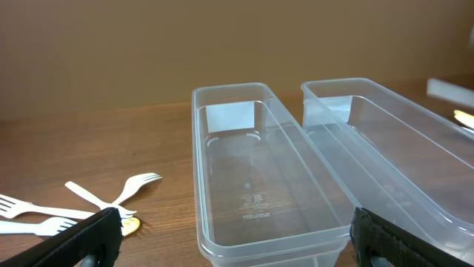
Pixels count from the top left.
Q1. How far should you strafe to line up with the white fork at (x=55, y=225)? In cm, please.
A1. left by 22.1cm

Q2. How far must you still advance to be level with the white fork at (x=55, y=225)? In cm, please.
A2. 13.9cm

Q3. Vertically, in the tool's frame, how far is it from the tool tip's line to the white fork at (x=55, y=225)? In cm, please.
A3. down by 15.4cm

